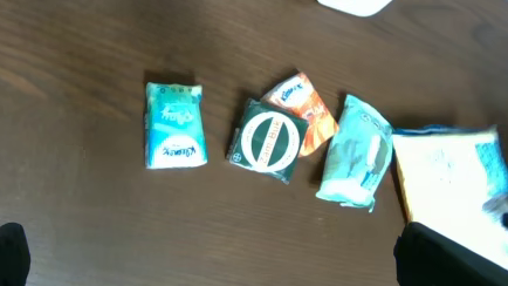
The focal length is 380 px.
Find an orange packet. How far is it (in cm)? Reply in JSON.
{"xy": [293, 96], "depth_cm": 38.9}
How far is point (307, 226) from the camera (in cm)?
39.3
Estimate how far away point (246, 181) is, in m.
0.381
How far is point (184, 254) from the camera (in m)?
0.344
